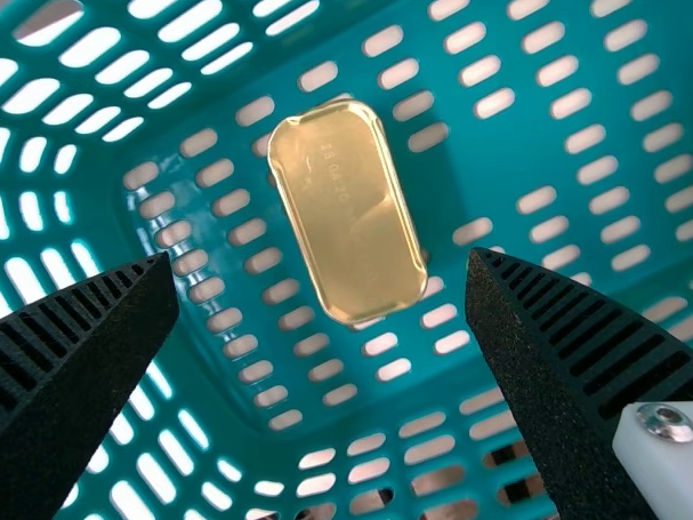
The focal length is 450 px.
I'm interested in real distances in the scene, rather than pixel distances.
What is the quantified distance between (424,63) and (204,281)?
158mm

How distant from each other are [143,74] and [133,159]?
5.3 cm

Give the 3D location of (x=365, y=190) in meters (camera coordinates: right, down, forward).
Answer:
(0.008, -0.028, 0.181)

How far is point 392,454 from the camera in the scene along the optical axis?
0.716 feet

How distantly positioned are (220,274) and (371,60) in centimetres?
13.3

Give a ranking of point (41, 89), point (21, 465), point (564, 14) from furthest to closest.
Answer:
point (564, 14), point (41, 89), point (21, 465)

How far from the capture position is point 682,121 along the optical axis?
0.21 m

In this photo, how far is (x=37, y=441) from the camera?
77mm

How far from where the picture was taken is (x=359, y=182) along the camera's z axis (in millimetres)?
181

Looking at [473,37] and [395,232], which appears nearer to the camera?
[395,232]

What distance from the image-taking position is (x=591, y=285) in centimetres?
23.0

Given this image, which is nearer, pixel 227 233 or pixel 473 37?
pixel 473 37

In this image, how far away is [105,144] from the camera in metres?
0.22

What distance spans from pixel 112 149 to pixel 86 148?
12mm

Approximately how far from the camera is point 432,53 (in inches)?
8.24

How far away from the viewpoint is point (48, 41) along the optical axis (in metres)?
0.15

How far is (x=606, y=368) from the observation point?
0.255 feet

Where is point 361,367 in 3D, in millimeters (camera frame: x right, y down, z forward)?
(8, 59, 247)

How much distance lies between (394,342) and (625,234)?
0.13 m

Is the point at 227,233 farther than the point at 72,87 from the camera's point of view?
Yes

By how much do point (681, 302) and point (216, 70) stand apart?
0.792 feet

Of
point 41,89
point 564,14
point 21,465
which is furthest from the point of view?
point 564,14

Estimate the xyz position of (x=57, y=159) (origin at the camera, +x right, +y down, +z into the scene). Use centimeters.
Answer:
(-13.5, -4.7, 20.7)
